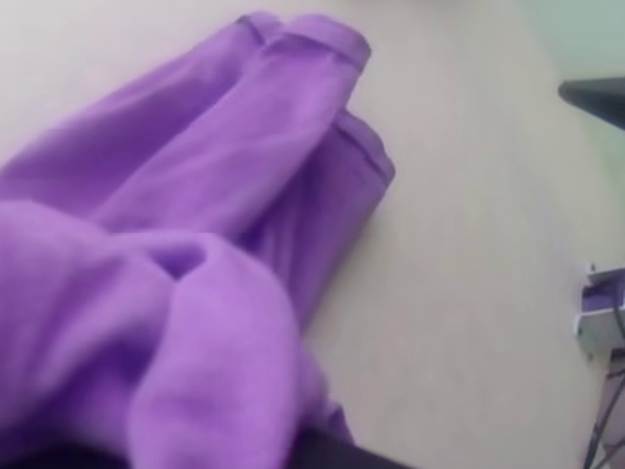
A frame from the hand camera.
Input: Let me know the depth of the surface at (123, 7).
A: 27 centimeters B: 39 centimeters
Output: A: 27 centimeters
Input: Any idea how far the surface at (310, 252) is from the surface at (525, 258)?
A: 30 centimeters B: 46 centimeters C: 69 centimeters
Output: A: 30 centimeters
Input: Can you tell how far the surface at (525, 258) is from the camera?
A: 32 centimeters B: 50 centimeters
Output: B: 50 centimeters
